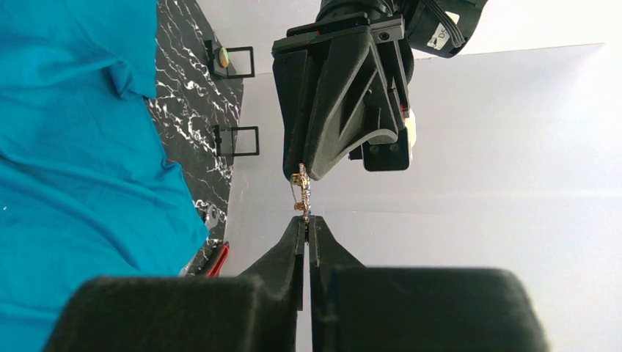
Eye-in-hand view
(1) How far back from the lens is pixel (504, 138)?
(a) 70.3cm
(b) 115.9cm
Solution: a
(2) What is the depth value of pixel (589, 248)?
(a) 33.1cm
(b) 18.3cm
(c) 59.9cm
Solution: c
(3) What's the as-the-crow-flies distance from pixel (348, 104) to pixel (37, 331)?
(a) 35.9cm
(b) 52.1cm
(c) 75.8cm
Solution: a
(4) How far is pixel (232, 66) from where the picture was taken?
(a) 77.1cm
(b) 41.9cm
Solution: a
(5) Need depth of pixel (37, 331) from the camera.
(a) 15.7cm
(b) 8.2cm
(c) 30.0cm
(d) 4.3cm
Solution: c
(6) Between pixel (589, 248) and pixel (504, 138), what's the distance?
(a) 26.7cm
(b) 16.8cm
(c) 10.6cm
Solution: a
